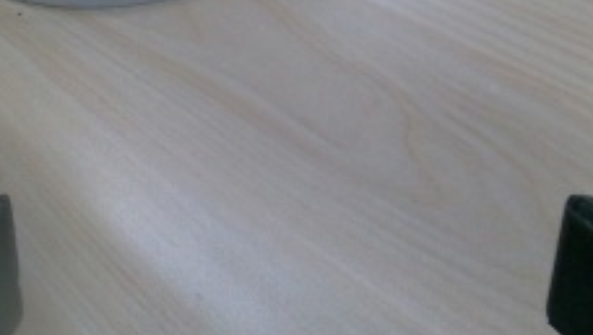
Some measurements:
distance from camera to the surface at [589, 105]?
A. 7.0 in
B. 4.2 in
A
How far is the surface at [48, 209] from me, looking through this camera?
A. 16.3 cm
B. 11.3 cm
A
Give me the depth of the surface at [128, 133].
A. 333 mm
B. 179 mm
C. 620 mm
B
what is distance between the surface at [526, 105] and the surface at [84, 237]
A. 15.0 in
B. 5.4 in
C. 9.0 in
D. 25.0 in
B
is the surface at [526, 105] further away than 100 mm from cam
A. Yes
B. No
A
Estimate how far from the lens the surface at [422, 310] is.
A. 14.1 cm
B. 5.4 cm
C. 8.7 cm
A
